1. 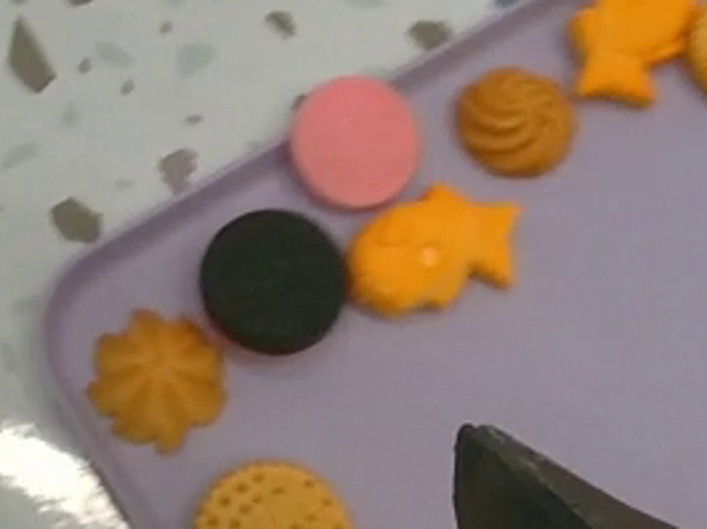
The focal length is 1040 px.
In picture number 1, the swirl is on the right.
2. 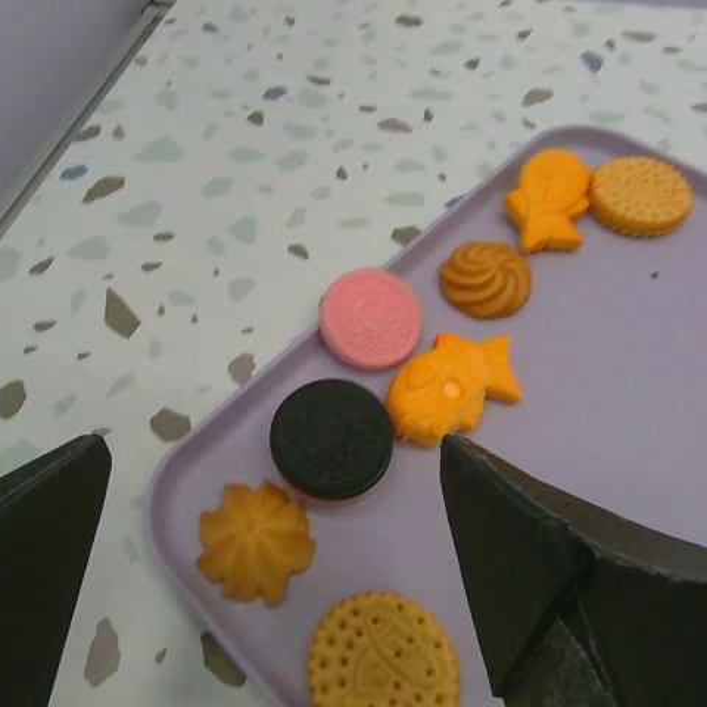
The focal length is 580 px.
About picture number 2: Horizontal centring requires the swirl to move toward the left.
